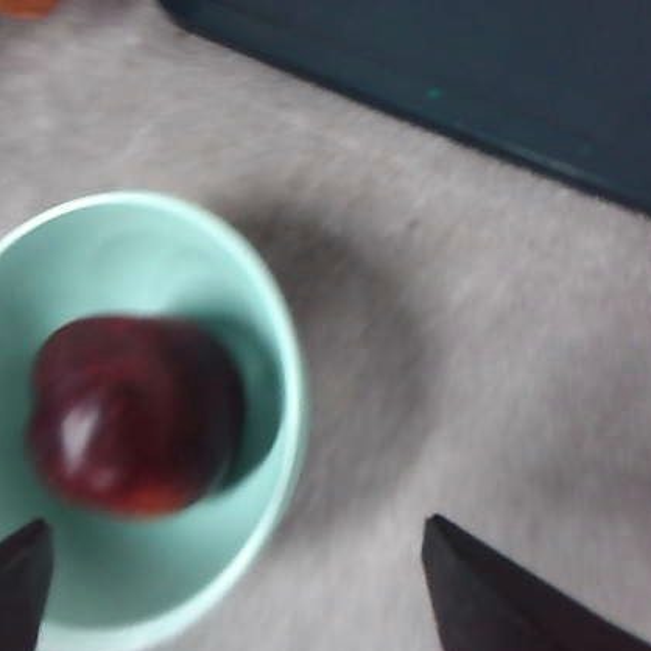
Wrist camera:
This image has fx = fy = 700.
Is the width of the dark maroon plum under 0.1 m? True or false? True
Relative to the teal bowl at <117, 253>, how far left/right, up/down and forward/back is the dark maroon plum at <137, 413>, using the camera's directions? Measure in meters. Right 0.011 m / down 0.048 m / back 0.035 m
